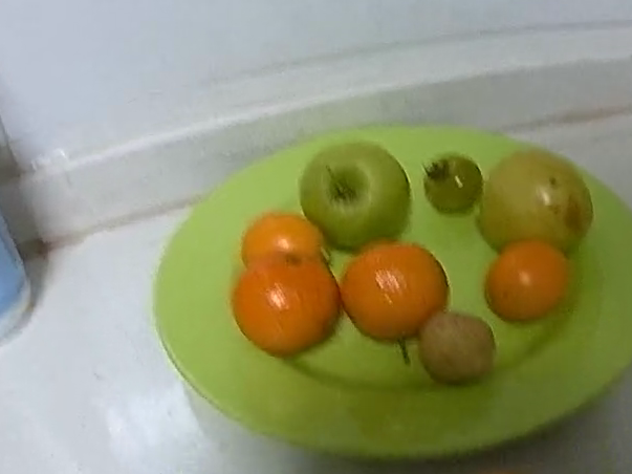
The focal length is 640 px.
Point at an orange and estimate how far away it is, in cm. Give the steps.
Position in the image: (394, 287)
Edges: (355, 323), (430, 253)
Size in pixels = √((430 − 355)² + (323 − 253)²) = 103 px
True size ≈ 3.9 cm
Depth = focal length × true size ÷ size in pixels = 640 × 3.9 ÷ 103 = 24.2 cm
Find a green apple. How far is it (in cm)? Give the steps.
Position in the image: (353, 188)
Edges: (303, 211), (407, 177)
Size in pixels = √((407 − 303)² + (211 − 177)²) = 109 px
True size ≈ 4.8 cm
Depth = focal length × true size ÷ size in pixels = 640 × 4.8 ÷ 109 = 28.2 cm
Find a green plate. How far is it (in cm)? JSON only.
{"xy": [353, 396], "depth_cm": 22.9}
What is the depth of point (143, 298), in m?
0.292
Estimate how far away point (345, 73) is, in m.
0.346
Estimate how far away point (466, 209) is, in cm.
31.4
